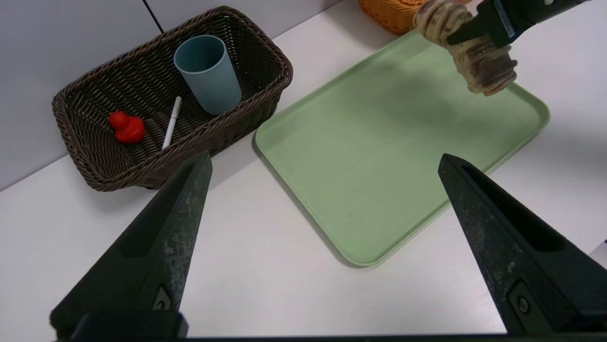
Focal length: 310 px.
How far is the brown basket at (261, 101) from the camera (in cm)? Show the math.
Real size ≈ 30.2 cm
Opposite edges: (72, 161), (271, 40)
Apparent size = √((271 - 72)² + (161 - 40)²) = 233 px
Distance = focal length · real size / apparent size = 310 · 30.2 / 233 = 40.2 cm
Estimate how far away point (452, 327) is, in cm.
34.2
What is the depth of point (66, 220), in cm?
46.1
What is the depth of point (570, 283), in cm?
6.6
